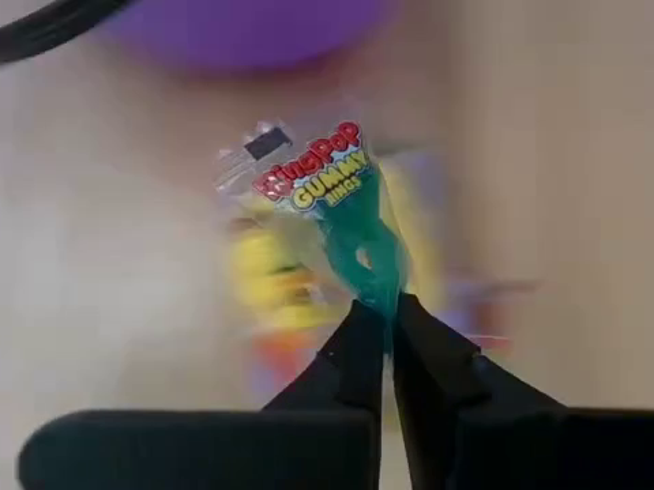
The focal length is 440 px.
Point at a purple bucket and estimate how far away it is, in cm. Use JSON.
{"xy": [200, 34], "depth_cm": 16.6}
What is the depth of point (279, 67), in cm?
17.9
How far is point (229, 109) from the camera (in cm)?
17.3
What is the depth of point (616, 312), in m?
0.193
